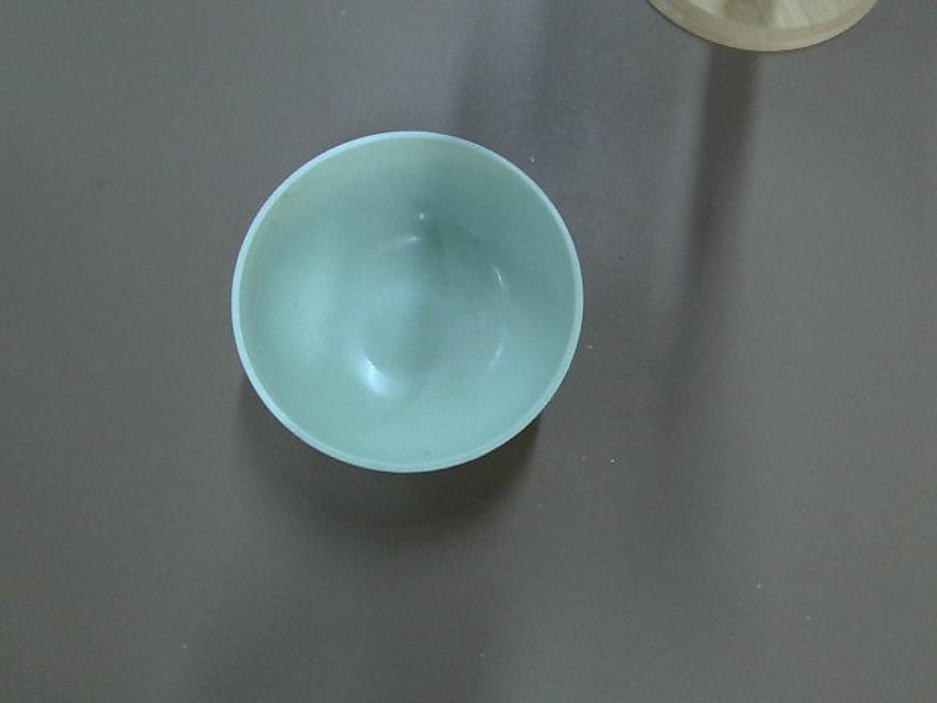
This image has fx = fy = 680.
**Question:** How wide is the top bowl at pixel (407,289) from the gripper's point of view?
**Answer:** roughly 13.4 centimetres

